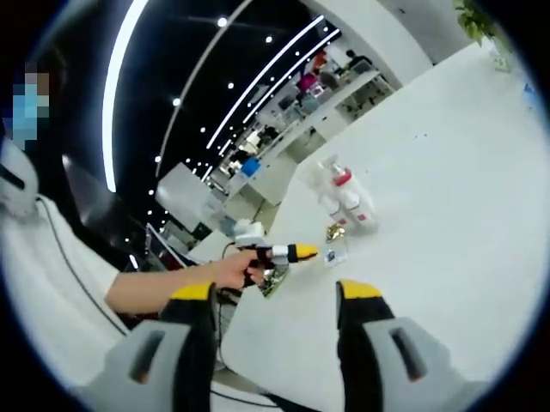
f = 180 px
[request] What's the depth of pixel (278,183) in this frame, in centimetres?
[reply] Around 298.7 centimetres.
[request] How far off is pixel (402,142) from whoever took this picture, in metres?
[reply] Around 0.421 metres.
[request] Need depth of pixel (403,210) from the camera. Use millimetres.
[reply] Around 297 millimetres.
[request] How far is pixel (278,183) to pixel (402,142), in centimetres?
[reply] Around 259.3 centimetres.
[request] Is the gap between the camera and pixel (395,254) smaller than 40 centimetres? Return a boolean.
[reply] True
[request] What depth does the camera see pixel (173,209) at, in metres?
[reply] Around 4.315 metres.
